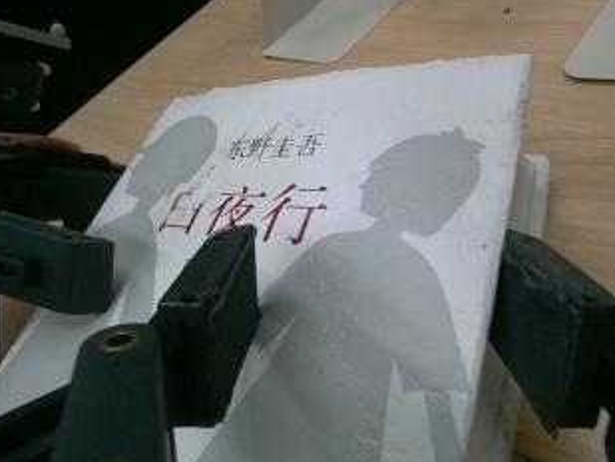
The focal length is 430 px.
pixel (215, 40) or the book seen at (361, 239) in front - The book seen at (361, 239).
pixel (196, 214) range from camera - 15 cm.
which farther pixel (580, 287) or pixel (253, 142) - Pixel (253, 142).
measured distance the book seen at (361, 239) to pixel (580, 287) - 5 cm.
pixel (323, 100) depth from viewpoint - 15 cm.
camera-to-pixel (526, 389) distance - 7 cm.
